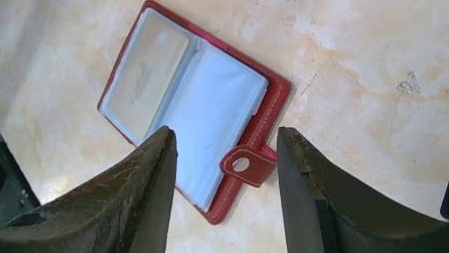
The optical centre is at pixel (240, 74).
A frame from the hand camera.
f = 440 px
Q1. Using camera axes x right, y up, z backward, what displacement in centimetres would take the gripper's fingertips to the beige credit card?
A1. (-5.6, 4.6, -17.8)

